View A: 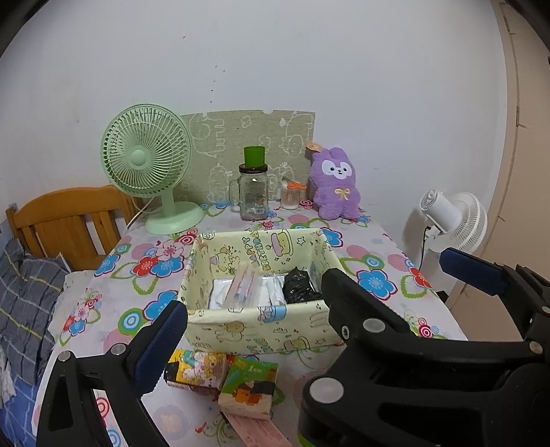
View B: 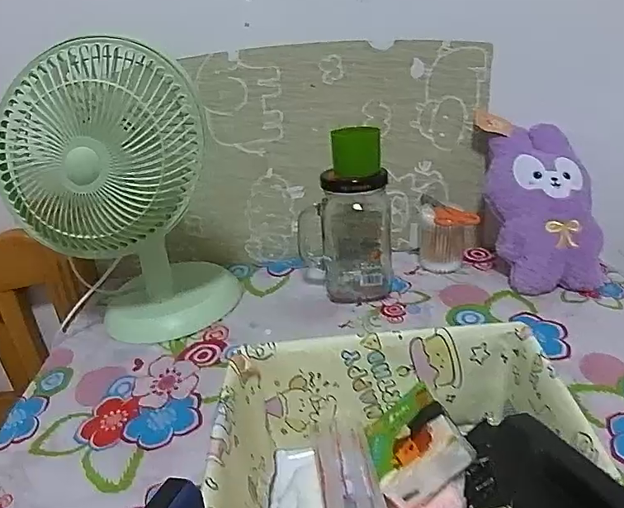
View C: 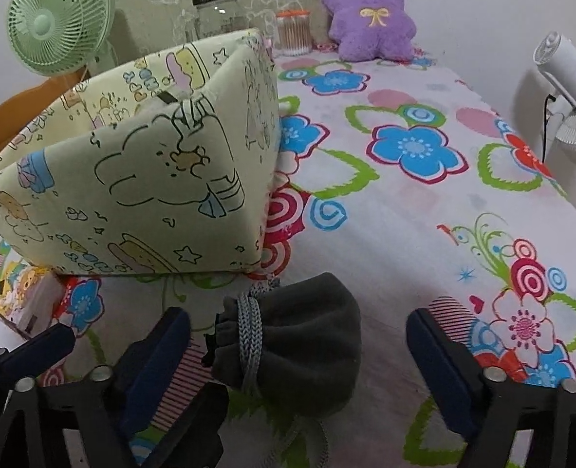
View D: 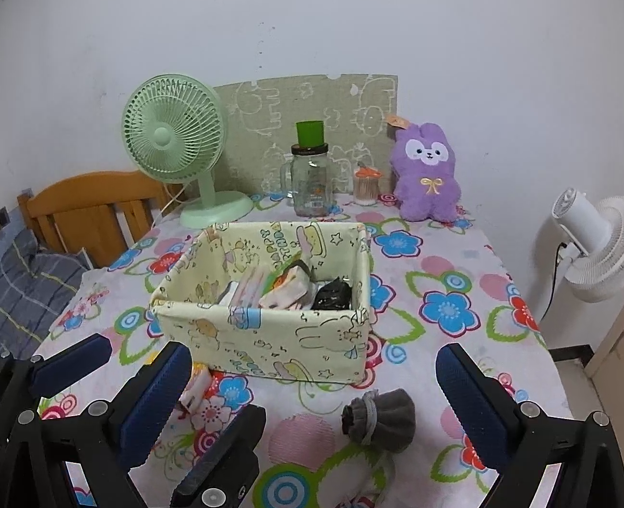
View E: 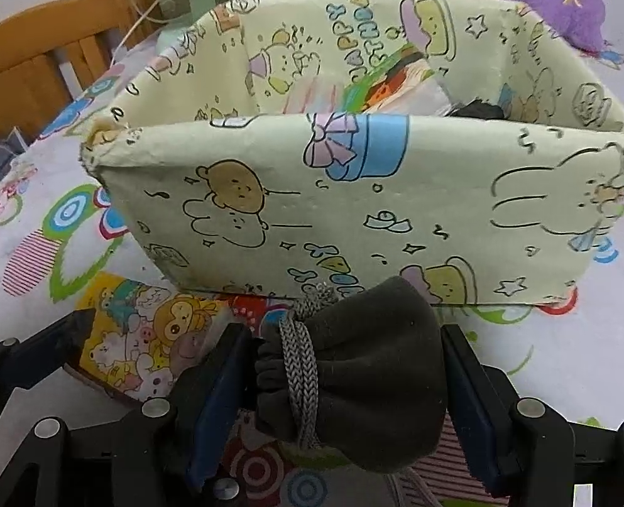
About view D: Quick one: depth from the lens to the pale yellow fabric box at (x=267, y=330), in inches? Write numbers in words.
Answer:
Nine inches
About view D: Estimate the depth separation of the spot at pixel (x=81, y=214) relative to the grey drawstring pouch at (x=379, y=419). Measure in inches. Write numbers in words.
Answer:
Twenty-four inches
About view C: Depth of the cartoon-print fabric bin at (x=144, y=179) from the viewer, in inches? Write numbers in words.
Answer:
Four inches
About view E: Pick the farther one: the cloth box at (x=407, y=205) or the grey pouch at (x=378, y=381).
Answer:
The cloth box
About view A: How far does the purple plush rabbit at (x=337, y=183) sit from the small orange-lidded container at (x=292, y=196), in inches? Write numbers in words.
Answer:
Five inches
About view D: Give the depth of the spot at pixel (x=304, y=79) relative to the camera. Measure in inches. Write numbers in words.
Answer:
Twenty-three inches
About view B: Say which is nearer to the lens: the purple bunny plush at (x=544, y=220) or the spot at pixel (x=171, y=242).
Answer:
The purple bunny plush at (x=544, y=220)
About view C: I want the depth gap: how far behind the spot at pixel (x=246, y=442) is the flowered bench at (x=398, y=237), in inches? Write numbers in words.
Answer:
Two inches
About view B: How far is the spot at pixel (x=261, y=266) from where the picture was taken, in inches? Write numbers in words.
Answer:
Twenty-seven inches
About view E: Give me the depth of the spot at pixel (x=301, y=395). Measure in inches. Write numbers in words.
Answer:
Four inches
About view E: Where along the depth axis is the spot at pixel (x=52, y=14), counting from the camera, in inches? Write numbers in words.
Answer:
Twenty inches
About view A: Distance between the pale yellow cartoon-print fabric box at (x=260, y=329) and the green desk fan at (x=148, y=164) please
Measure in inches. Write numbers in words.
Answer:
Fifteen inches
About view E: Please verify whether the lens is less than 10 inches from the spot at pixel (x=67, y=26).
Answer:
Nope
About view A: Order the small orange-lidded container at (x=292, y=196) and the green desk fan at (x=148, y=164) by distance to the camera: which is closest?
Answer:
The green desk fan
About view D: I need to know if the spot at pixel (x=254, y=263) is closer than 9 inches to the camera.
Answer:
Nope
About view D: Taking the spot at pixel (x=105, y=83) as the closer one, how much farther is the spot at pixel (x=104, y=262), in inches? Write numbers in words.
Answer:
Thirteen inches
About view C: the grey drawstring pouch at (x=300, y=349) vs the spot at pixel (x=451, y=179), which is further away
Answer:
The spot at pixel (x=451, y=179)
